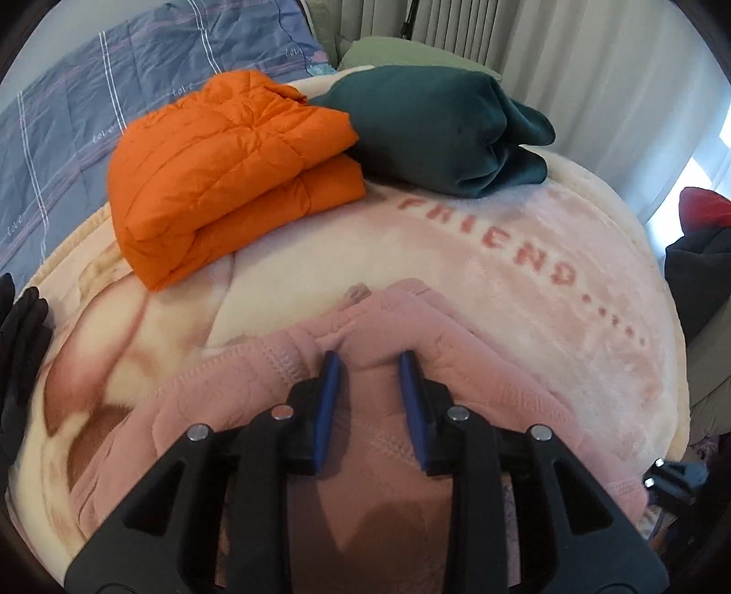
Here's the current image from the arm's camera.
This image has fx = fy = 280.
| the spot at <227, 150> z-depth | 17 cm |
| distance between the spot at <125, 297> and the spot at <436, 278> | 27 cm |
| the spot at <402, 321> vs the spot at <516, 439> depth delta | 6 cm |
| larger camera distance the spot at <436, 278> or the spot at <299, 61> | the spot at <299, 61> |
